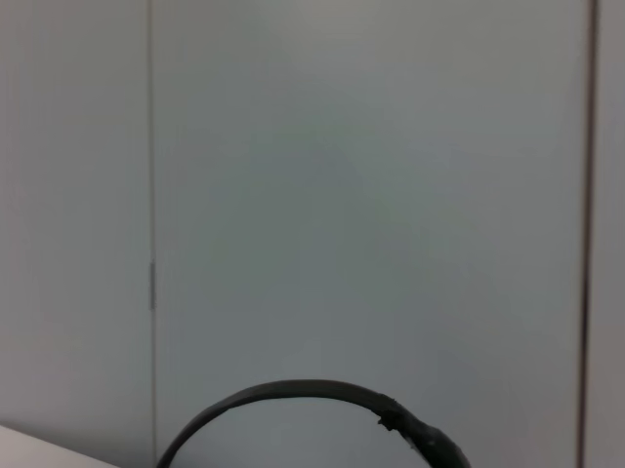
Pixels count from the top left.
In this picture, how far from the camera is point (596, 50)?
360 mm
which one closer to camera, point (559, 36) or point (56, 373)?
point (559, 36)
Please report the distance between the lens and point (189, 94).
537 mm
